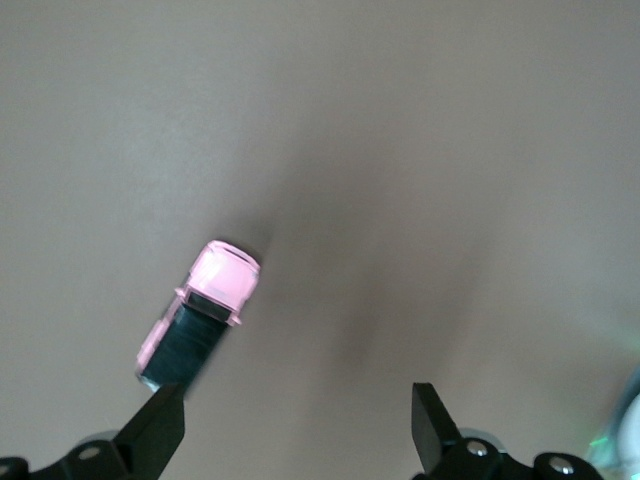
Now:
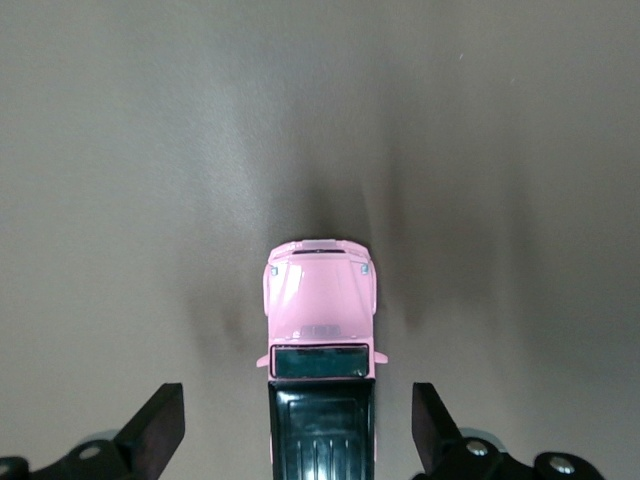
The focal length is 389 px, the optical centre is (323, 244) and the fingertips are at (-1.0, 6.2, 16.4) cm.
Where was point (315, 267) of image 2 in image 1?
[231, 262]
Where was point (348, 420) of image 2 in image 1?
[205, 337]
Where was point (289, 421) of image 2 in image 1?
[178, 323]
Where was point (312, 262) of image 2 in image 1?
[231, 259]
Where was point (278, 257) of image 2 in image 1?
[216, 246]
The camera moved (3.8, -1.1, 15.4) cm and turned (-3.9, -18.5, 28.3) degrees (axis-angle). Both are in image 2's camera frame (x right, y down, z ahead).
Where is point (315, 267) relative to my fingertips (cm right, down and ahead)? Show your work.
Same point in image 1: (231, 262)
Lens distortion: small
Without the rotation = (231, 262) rotated by (3.9, 18.5, -28.3) degrees = (366, 247)
Shift in x = 366 - 315 = 51 px
Pixels from centre = 366 - 323 = 43 px
Depth = (focal length × move right - pixels from centre × move ahead) / shift = (389 × 3.8 - 43 × 15.4) / 51 = (1478.2 - 662.2) / 51 = 816 / 51 = 16.0 cm
Right of the camera = (x - centre x) × depth / focal length = (315 - 323) × 16.0 / 389 = -0.3 cm
Down from the camera = (y - centre y) × depth / focal length = (267 - 244) × 16.0 / 389 = 0.9 cm
Offset = (right, down, depth) - fingertips = (-0.3, 0.9, 16.0) - (-1.0, 6.2, 16.4) = (0.7, -5.3, -0.4) cm
Between the fingers? no
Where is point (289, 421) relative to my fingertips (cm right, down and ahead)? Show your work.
Same point in image 1: (178, 323)
Lens distortion: small
Without the rotation = (178, 323) rotated by (3.9, 18.5, -28.3) degrees = (350, 320)
Shift in y = 320 - 421 = -101 px
Pixels from centre = 320 - 244 = 76 px
Depth = (focal length × move down - pixels from centre × move ahead) / shift = (389 × (-1.1) - 76 × 15.4) / (-101) = (-427.9 - 1170.4) / (-101) = -1598.3 / (-101) = 15.8 cm
Right of the camera = (x - centre x) × depth / focal length = (289 - 323) × 15.8 / 389 = -1.4 cm
Down from the camera = (y - centre y) × depth / focal length = (421 - 244) × 15.8 / 389 = 7.2 cm
Offset = (right, down, depth) - fingertips = (-1.4, 7.2, 15.8) - (-1.0, 6.2, 16.4) = (-0.4, 1.0, -0.6) cm
Between the fingers? yes
